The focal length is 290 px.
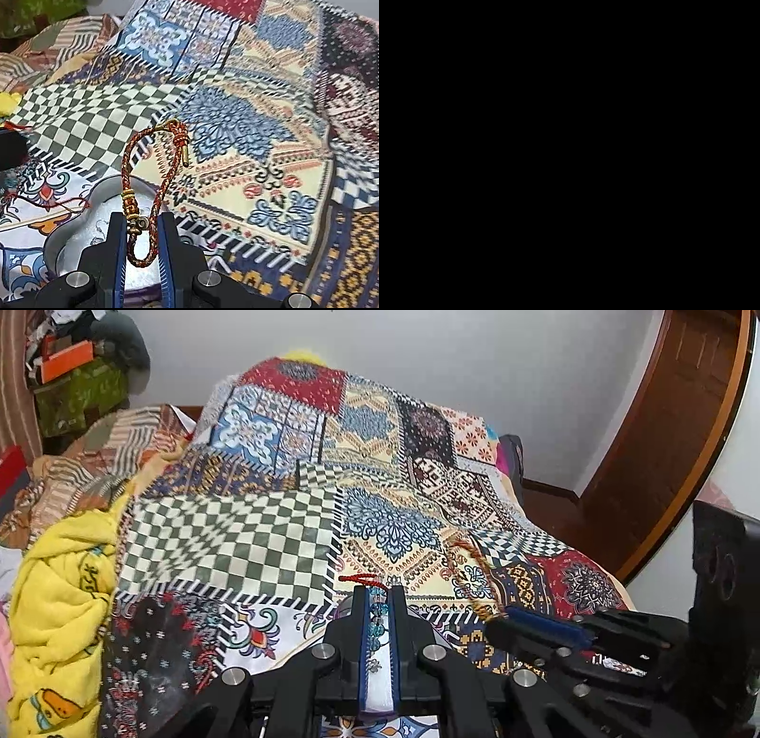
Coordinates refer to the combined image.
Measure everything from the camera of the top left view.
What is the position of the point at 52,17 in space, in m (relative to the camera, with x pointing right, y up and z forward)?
(-0.722, 0.751, 1.355)

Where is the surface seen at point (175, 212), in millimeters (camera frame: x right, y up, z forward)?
(-11, -48, 240)

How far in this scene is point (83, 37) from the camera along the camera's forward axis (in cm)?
93.1

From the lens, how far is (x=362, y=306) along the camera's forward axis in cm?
17.5

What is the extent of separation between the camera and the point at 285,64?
1.690 feet

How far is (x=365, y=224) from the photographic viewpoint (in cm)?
20.6

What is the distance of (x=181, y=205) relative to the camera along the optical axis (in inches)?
9.45

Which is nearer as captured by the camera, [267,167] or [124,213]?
[124,213]

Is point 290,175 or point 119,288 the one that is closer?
point 119,288

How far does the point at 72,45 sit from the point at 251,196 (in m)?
0.921

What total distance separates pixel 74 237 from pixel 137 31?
43.9cm

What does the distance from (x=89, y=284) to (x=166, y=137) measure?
0.214 m

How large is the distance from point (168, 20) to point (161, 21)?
0.050 ft

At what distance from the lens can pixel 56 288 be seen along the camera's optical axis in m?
0.068

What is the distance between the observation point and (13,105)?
46.3cm

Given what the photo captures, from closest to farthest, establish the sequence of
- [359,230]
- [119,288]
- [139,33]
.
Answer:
[119,288]
[359,230]
[139,33]

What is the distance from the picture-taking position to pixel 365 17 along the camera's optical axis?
0.597 m
